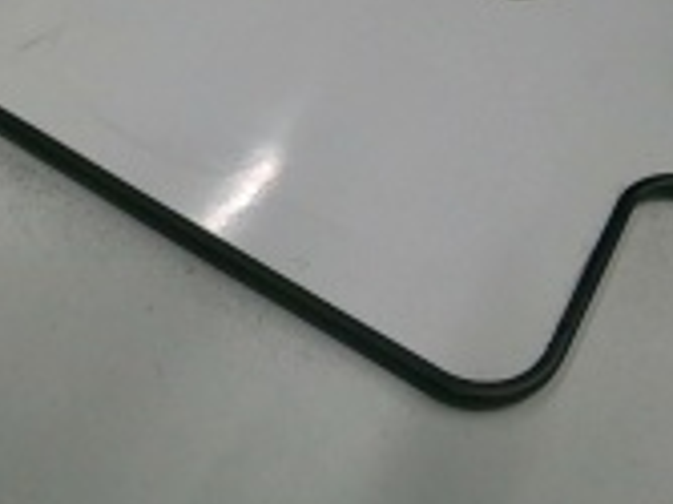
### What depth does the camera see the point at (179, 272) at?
17.3 cm.

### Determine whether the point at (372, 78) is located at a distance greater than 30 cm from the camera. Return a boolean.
False

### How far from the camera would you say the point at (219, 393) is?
16.0 cm.

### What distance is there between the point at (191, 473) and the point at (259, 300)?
3.7 cm.

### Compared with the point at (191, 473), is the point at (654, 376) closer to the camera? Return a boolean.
False

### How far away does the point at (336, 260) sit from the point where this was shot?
17.8 cm.

